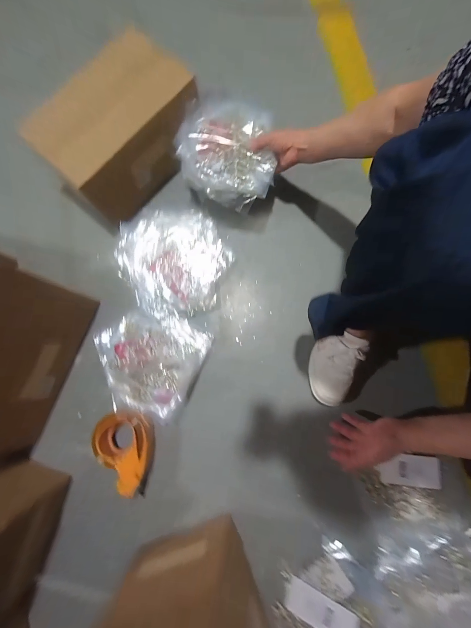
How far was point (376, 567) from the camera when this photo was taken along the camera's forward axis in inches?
18.78

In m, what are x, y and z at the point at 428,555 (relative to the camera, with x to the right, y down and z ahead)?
(0.365, 0.458, 0.475)

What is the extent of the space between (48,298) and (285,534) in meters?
0.673

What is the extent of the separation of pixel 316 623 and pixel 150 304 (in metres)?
0.706

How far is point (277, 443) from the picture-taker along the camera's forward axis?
54.8 centimetres

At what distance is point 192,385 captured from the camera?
0.571 m

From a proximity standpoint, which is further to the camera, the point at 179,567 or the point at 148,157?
the point at 148,157

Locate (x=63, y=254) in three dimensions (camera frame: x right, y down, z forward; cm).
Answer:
(-44.8, -15.4, 65.3)

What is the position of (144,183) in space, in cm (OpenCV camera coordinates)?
(-22.8, -32.7, 62.9)

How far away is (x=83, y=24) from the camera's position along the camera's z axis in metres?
1.153

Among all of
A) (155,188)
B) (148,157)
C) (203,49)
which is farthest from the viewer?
(203,49)

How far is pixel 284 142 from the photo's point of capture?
511 mm

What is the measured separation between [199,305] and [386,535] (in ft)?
2.019

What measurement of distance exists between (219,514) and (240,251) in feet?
1.989

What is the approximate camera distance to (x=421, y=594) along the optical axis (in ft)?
1.491

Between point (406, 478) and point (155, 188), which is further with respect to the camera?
point (155, 188)

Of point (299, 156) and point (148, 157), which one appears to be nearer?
point (299, 156)

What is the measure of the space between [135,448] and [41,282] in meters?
0.371

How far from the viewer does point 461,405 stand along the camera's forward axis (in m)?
0.535

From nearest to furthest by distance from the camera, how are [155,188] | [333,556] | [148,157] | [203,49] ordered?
1. [333,556]
2. [148,157]
3. [155,188]
4. [203,49]

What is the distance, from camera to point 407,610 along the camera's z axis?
1.460ft

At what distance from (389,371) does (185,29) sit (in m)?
1.662

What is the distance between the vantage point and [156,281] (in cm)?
58.7
